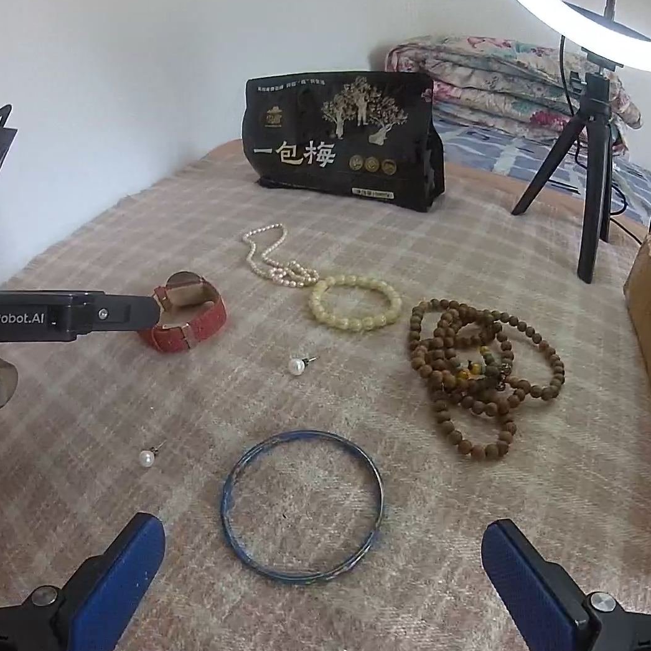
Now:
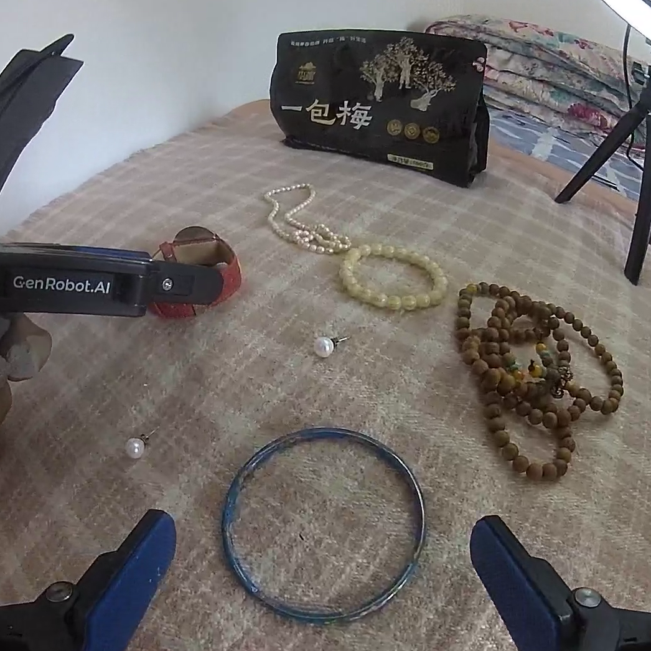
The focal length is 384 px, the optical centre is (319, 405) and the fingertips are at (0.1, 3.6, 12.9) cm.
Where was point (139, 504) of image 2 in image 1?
[152, 502]
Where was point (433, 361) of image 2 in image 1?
[388, 370]
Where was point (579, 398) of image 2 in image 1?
[519, 388]
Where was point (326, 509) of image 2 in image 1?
[303, 493]
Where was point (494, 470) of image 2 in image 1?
[442, 454]
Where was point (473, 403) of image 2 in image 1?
[424, 401]
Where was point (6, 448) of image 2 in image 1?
[31, 468]
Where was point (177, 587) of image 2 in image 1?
[186, 564]
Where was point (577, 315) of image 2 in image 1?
[521, 318]
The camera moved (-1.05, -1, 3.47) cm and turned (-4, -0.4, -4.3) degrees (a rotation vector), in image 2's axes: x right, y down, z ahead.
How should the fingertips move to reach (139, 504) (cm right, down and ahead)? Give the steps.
In image 1: (152, 502)
Lens distortion: large, but it mostly cancels out here
With the camera's turn undone = (152, 502) rotated by (4, 0.4, 4.3) degrees = (152, 461)
Disparity in y = 461 - 504 = -43 px
Pixels from centre = 461 - 405 = 56 px
Depth = (focal length * move down - pixels from centre * move ahead) / disparity = (384 * (-1) - 56 * 3.47) / (-43) = (-384 - 194.32) / (-43) = -578.32 / (-43) = 13.4 cm
Right of the camera: about -7.0 cm
Down from the camera: about 3.9 cm
From the fingertips = (right, down, depth) - fingertips = (-7.0, 3.9, 13.4) - (0.1, 3.6, 12.9) = (-7.1, 0.3, 0.5) cm
Between the fingers? no
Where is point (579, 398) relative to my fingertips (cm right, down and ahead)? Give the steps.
In image 1: (519, 388)
Lens distortion: too large to triangulate
Depth: about 14.2 cm
Right of the camera: about 11.5 cm
Down from the camera: about -0.3 cm
From the fingertips = (right, down, depth) - fingertips = (11.5, -0.3, 14.2) - (0.1, 3.6, 12.9) = (11.4, -3.9, 1.3) cm
Between the fingers? no
